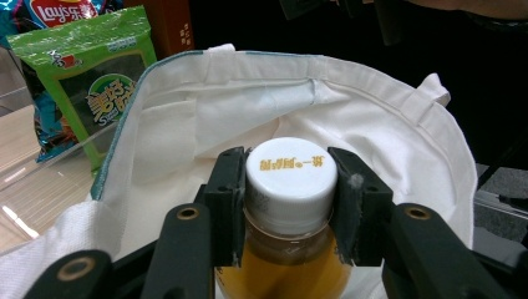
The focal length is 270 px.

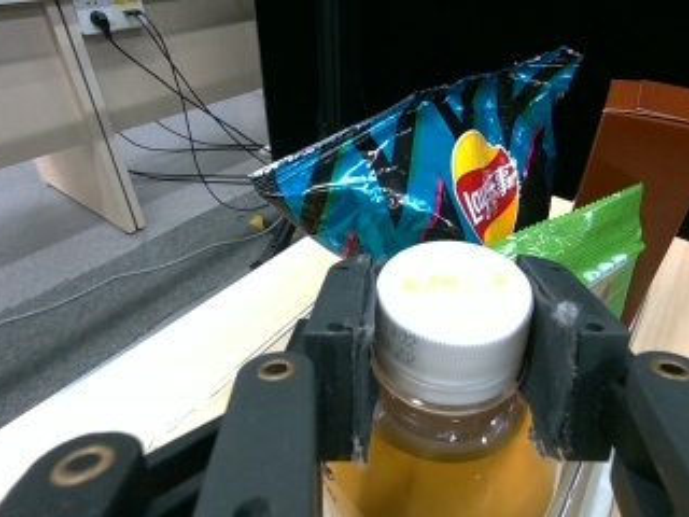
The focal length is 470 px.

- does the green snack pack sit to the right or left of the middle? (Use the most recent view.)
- Right
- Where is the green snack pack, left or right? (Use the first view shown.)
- Left
